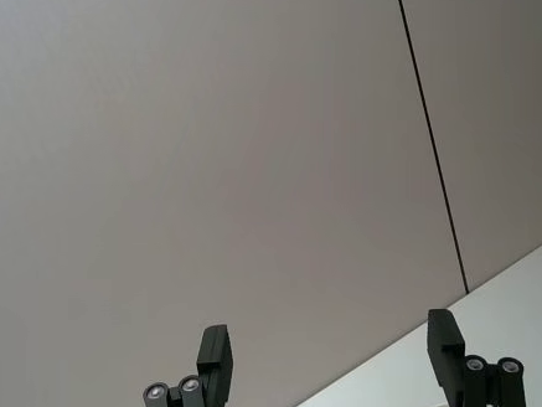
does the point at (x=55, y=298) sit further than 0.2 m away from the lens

Yes

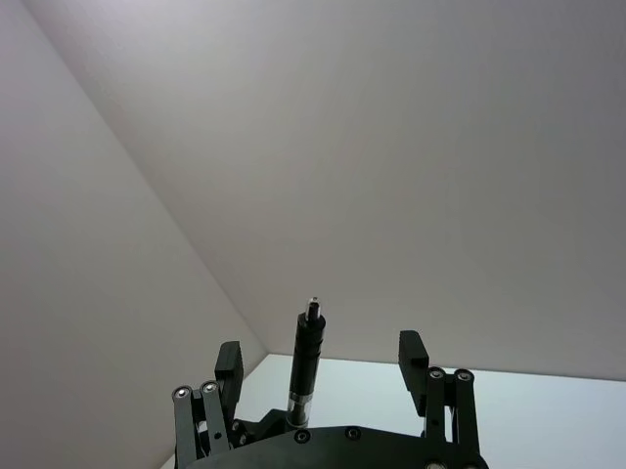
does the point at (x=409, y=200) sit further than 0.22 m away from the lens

Yes

